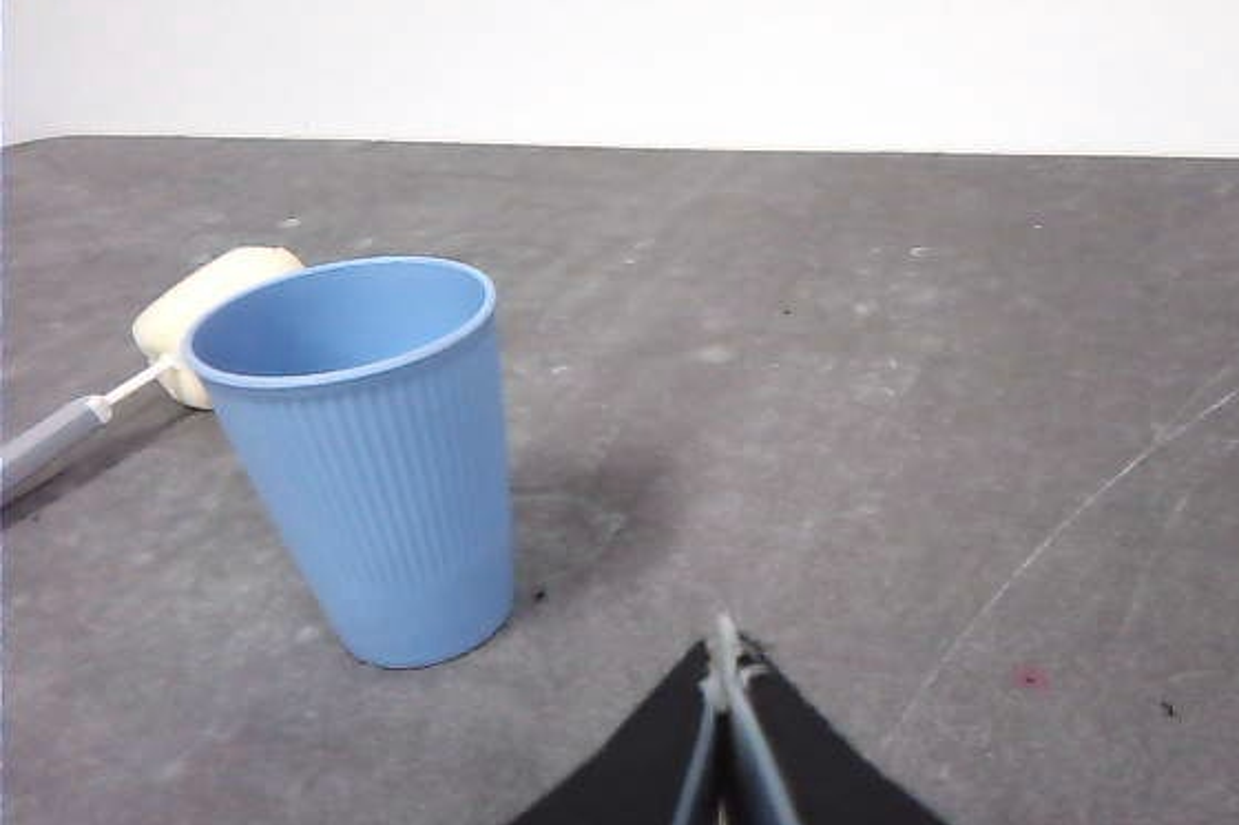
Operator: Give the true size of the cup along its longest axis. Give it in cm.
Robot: 12.5 cm
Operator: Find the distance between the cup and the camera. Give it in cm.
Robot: 26.3 cm
